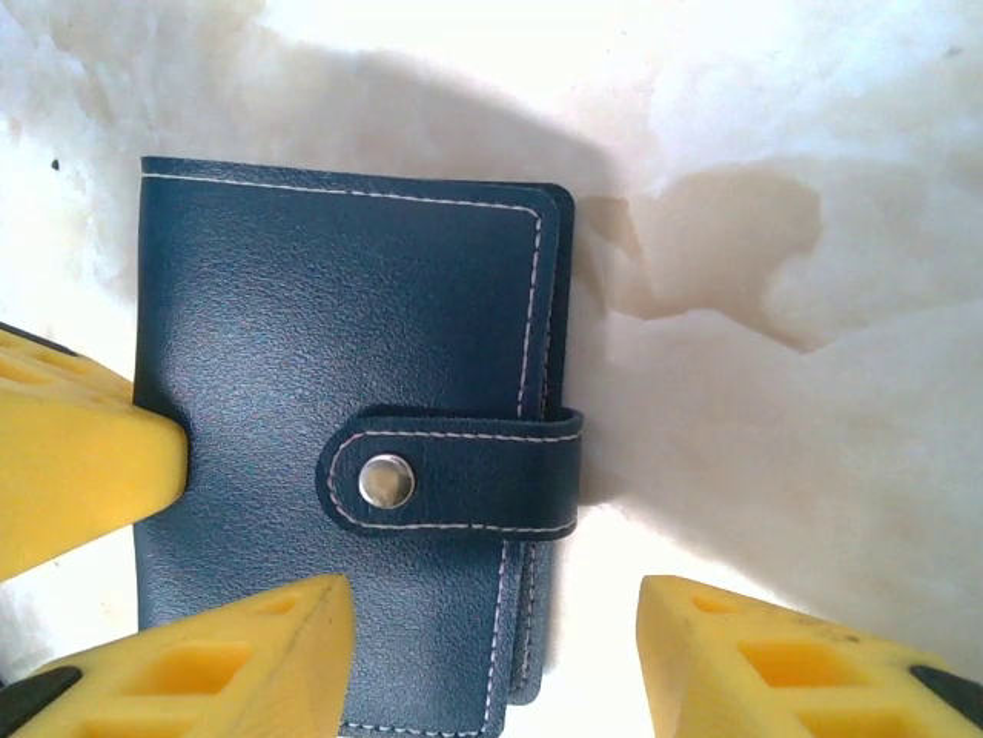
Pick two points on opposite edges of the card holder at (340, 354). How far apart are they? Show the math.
Real span: about 7.3 cm
Edges: (189, 445), (580, 458)
Span in the image = sqrt((580 - 189)^2 + (458 - 445)^2) = 391 px
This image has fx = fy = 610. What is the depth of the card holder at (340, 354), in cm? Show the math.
Distance from the camera = focal length * real span / span in the image = 610 * 7.3 / 391 = 11.4 cm
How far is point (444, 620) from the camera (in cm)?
11.3
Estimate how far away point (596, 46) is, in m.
0.107
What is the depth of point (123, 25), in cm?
18.7
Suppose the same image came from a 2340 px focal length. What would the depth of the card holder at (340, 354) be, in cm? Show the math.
Distance from the camera = focal length * real span / span in the image = 2340 * 7.3 / 391 = 43.7 cm
